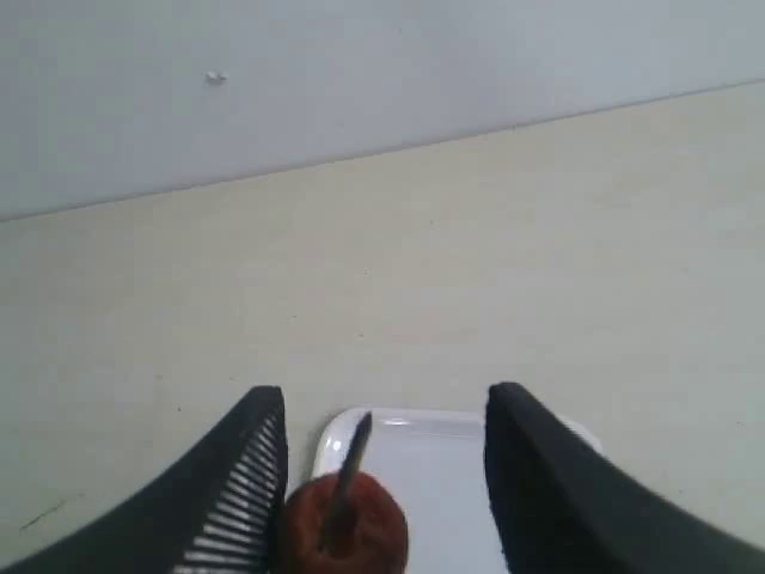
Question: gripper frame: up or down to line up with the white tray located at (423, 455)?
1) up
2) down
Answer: 2

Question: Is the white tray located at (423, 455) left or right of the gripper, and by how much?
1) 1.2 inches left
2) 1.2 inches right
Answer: 2

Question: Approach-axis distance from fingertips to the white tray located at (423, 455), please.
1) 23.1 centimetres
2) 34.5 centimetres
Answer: 1

